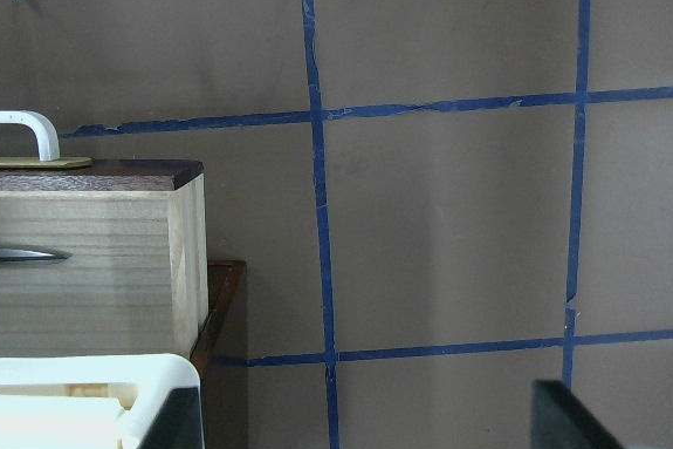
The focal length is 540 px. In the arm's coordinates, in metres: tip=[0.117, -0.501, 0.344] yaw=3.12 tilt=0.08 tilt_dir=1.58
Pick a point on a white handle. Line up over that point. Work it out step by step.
White handle: pixel (42, 128)
Spot straight below the gripper: (334, 197)
Offset right in the image ≈ -0.182 m
Offset up in the image ≈ 0.073 m
Image right, in the arm's axes = (cos(yaw), sin(yaw)) = (cos(3.12), sin(3.12)) = (-1.000, 0.022)
Image up, in the arm's axes = (-sin(yaw), cos(yaw)) = (-0.022, -1.000)
Move = offset right × image right + offset up × image up = -0.182 × (-1.000, 0.022) + 0.073 × (-0.022, -1.000) = (0.180, -0.077) m
Target = tip + move = (0.117, -0.501) + (0.180, -0.077) = (0.297, -0.578) m
Length of the move = √(0.180² + (-0.077)²) = 0.196 m
Lined up before the move (within 0.02 m)? 0.196 ≥ 0.02, so no
